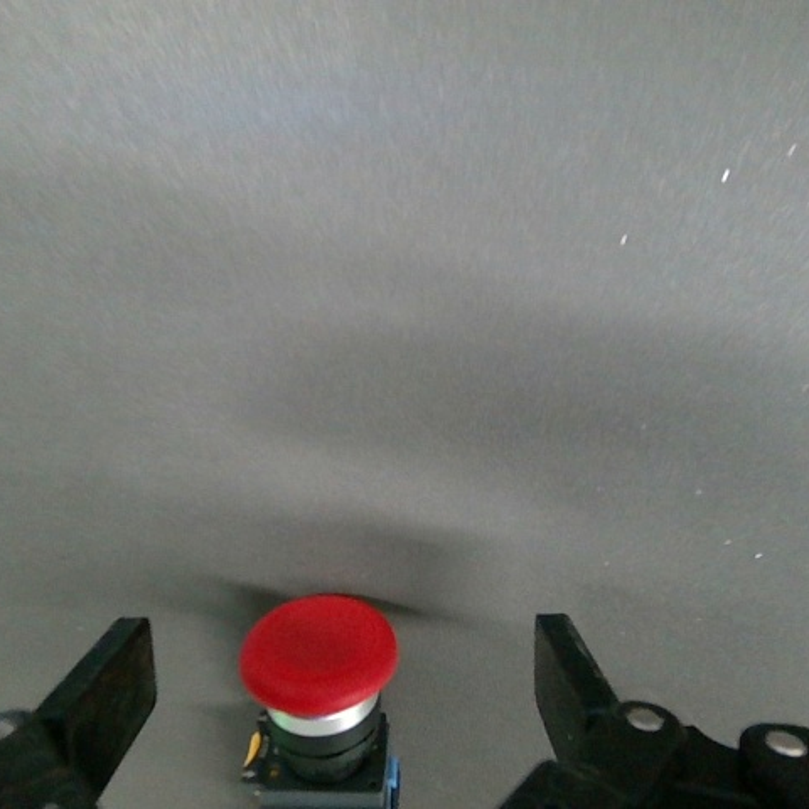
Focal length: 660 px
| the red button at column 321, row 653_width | 3.8 cm |
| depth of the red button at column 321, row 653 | 15.9 cm |
